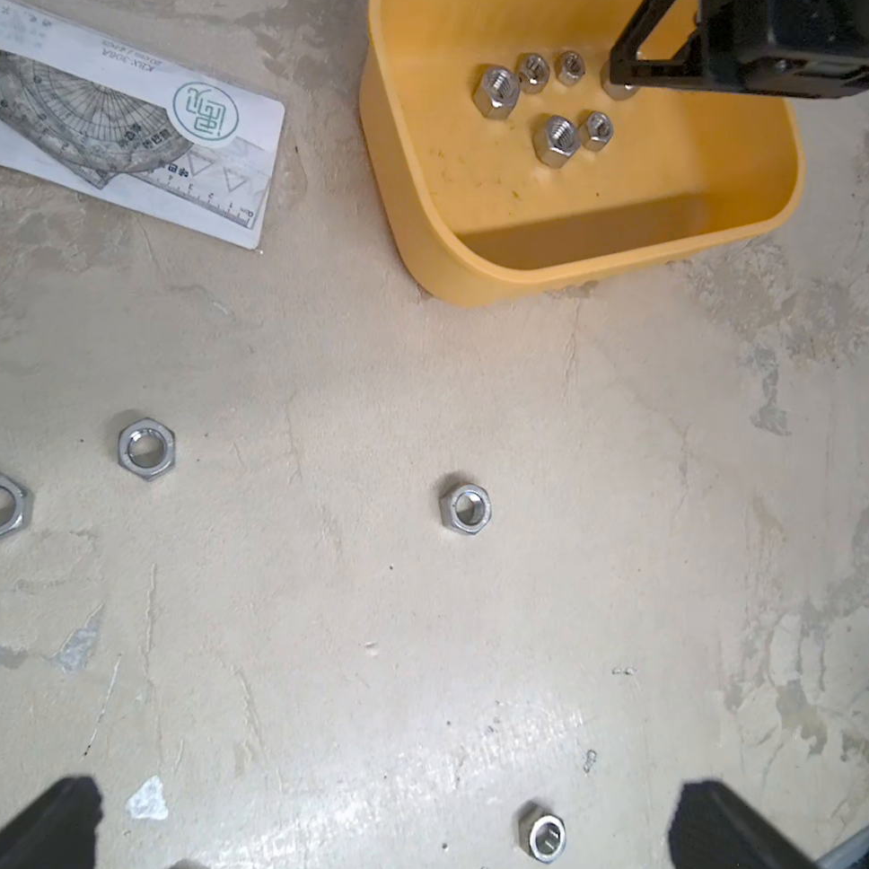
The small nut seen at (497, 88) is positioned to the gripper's right.
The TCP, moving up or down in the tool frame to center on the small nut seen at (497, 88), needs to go 114 millimeters up.
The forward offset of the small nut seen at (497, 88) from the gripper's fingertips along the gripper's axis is 341 millimeters.
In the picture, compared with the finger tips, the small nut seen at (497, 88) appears higher.
